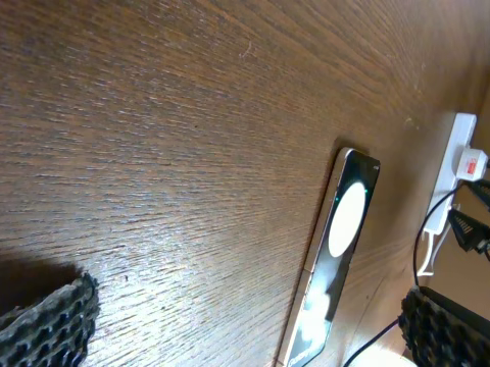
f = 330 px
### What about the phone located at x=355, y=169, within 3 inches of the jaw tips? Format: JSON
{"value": false}

